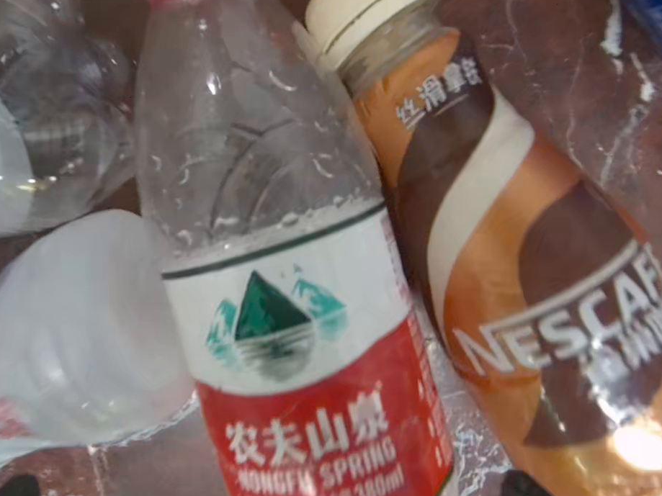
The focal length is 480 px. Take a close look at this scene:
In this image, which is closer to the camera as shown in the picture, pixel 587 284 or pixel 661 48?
pixel 587 284

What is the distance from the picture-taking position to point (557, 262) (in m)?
0.119

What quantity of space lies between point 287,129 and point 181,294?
1.72 inches

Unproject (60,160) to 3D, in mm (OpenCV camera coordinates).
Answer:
(-68, -21, 113)

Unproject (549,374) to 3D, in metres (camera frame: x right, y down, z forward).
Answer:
(0.050, 0.027, 0.122)

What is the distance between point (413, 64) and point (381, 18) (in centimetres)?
1.4

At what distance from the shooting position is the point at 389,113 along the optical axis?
12.9 centimetres

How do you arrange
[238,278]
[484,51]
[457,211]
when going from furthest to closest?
[484,51]
[457,211]
[238,278]

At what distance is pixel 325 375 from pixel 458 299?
0.042 meters

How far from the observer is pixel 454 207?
12.6 centimetres

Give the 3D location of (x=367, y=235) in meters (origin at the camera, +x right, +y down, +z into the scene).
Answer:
(0.007, -0.003, 0.114)

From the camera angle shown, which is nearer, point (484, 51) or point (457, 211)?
point (457, 211)

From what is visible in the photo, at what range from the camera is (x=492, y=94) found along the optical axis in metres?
0.129

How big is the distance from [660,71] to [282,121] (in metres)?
0.125

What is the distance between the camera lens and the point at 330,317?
10.7 cm

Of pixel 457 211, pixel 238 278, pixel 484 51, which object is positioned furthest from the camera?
pixel 484 51

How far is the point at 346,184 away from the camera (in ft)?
0.370

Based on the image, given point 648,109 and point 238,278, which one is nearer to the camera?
point 238,278

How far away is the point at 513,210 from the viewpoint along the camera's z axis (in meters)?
0.122

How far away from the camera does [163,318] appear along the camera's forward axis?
0.408 ft

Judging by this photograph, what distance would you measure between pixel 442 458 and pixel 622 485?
0.039 m

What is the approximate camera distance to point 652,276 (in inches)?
4.84

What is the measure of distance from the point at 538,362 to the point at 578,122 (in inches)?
3.18
